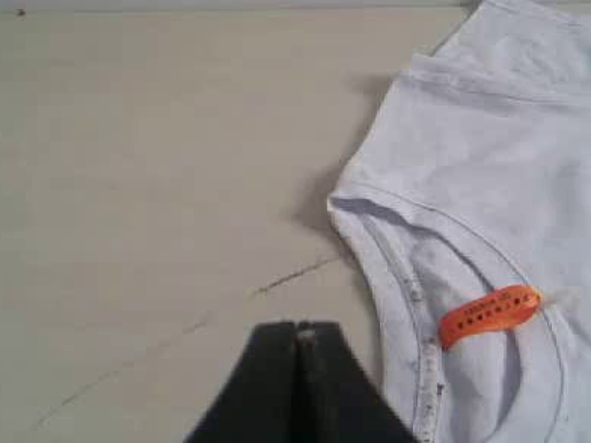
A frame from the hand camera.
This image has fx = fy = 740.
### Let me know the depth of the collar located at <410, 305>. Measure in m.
0.371 m.

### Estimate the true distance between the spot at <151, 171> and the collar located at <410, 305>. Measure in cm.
18.9 cm.

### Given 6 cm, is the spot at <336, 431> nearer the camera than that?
No.

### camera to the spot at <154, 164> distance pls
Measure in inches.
18.5 in.

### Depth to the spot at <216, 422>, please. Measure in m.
0.087 m.

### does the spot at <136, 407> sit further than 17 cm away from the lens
Yes.

